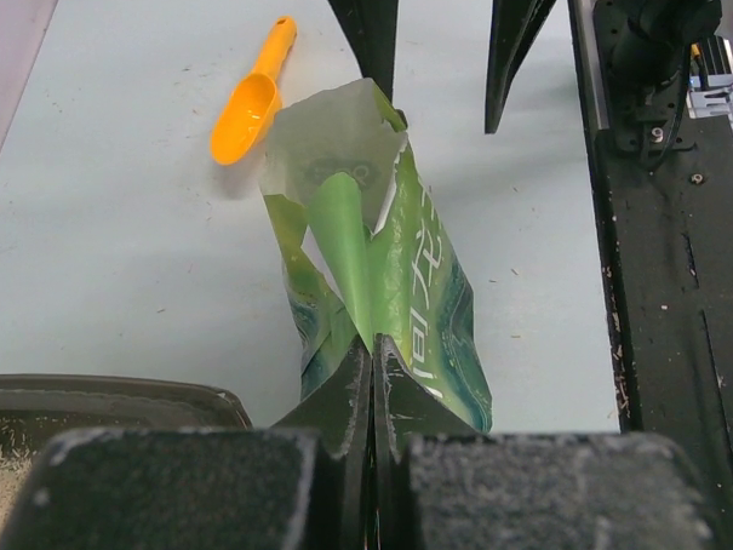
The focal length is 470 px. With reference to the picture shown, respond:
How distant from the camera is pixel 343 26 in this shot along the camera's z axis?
0.226 metres

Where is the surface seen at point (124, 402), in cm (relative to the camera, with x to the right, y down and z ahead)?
(-18.7, 9.9, 36.8)

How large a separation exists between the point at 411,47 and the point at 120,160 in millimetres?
368

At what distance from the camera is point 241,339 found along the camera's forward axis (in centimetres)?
45.7

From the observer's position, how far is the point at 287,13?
60.8cm

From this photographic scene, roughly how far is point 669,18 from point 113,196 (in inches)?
22.60

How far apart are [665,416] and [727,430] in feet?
0.142

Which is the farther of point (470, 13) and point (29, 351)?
point (470, 13)

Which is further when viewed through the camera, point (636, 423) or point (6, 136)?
point (6, 136)

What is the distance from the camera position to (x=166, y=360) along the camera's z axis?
463mm

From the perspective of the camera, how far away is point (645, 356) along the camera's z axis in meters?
0.385

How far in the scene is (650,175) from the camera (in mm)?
438

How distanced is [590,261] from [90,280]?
1.667 feet

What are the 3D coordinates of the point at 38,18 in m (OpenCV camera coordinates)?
(-0.470, -0.367, 0.690)

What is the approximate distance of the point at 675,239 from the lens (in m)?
0.412

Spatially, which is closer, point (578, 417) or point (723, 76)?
point (578, 417)

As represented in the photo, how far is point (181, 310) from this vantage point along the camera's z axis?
48.0 cm

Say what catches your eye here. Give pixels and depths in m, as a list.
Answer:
- tabletop [108, 224]: 0.538 m
